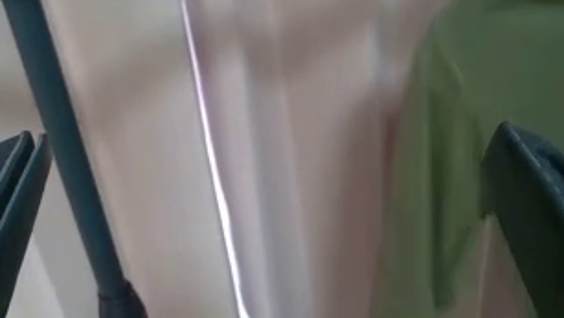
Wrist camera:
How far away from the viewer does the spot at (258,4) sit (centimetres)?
61.6cm
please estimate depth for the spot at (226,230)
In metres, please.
0.743m
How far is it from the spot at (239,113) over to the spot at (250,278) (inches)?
9.6in
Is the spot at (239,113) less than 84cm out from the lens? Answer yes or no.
yes
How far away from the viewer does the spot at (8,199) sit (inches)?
6.7in
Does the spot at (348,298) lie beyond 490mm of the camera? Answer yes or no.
yes
